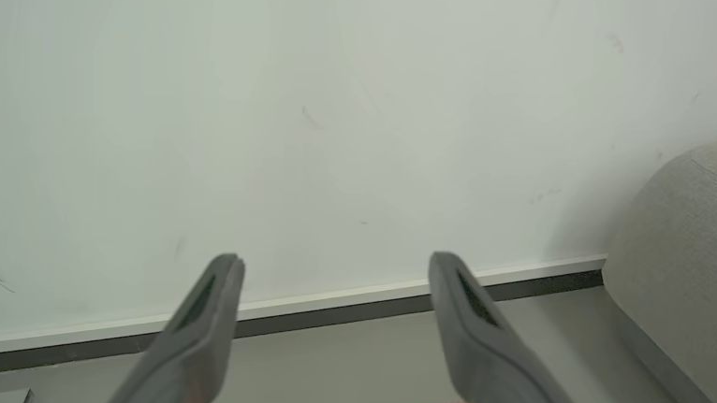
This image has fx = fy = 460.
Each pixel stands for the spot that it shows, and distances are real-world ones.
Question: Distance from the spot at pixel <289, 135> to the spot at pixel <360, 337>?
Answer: Somewhere around 36.6 cm.

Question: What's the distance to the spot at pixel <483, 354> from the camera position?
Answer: Somewhere near 7.8 cm.

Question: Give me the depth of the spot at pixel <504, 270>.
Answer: Roughly 81.1 cm from the viewpoint.

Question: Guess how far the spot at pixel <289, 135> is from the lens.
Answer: Approximately 61.6 cm.

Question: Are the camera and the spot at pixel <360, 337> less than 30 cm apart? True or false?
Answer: false

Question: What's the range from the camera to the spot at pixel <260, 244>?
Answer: Maybe 68.6 cm.

